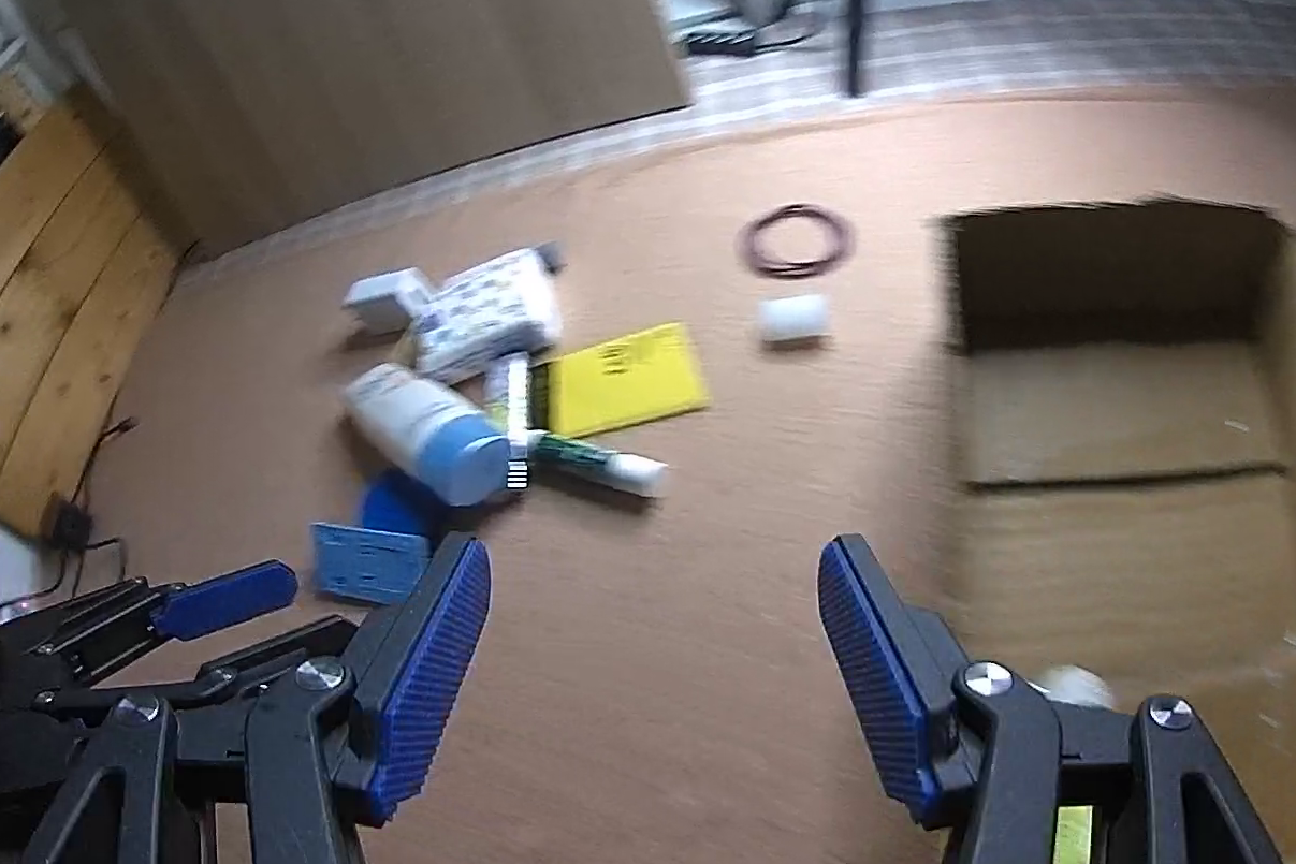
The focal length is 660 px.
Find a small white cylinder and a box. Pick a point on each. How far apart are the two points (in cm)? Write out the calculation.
Small white cylinder: pixel (787, 321), depth ~ 31.2 cm
Box: pixel (1175, 462), depth ~ 20.6 cm
Offset across the image ~ 16.1 cm
Depth offset = 31.2 - 20.6 = 10.6 cm
Distance = sqrt(offset across the image**2 + depth offset**2) = sqrt(16.1**2 + 10.6**2) = 19.3 cm
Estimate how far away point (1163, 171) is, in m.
0.283
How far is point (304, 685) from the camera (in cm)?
7.1
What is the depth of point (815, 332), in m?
0.309
